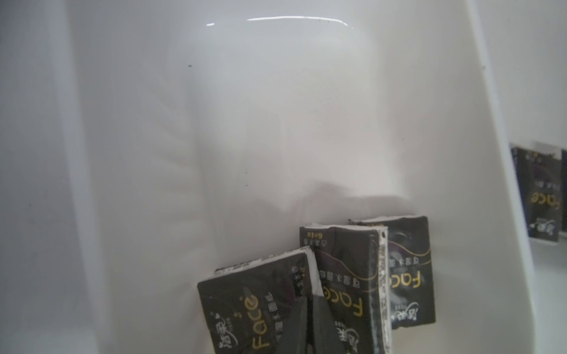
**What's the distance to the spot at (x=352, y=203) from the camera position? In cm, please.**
13.9

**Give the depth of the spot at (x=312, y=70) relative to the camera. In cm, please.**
14.1

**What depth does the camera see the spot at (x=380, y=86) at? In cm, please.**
14.7

